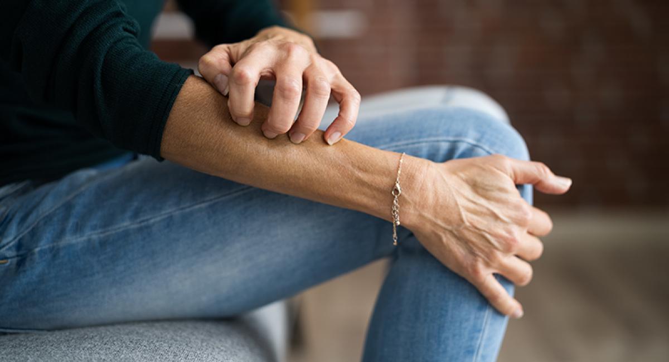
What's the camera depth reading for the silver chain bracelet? roughly 0.690 metres
